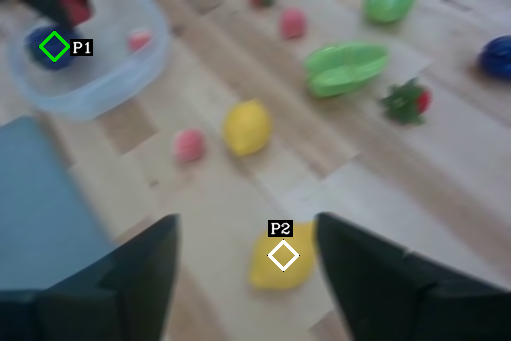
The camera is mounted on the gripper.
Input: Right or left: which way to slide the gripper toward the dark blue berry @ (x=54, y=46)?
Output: left
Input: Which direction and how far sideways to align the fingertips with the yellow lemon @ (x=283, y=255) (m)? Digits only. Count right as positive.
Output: 0.034
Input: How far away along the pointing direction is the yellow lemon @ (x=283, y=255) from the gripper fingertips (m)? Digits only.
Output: 0.083
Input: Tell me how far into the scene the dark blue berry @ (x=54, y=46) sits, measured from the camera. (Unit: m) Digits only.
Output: 0.349
